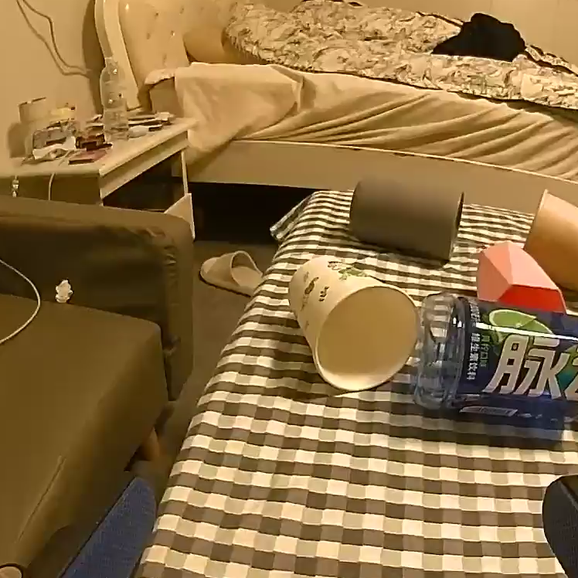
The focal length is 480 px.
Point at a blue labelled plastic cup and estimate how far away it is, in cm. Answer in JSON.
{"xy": [506, 361], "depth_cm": 25.3}
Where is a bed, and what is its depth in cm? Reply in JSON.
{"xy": [443, 107], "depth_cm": 117.3}
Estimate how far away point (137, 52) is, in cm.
116.5
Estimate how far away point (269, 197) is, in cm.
163.1
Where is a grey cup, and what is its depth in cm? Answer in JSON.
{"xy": [404, 215], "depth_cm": 42.4}
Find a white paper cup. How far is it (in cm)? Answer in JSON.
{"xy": [350, 323], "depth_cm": 28.3}
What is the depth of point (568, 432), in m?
0.282
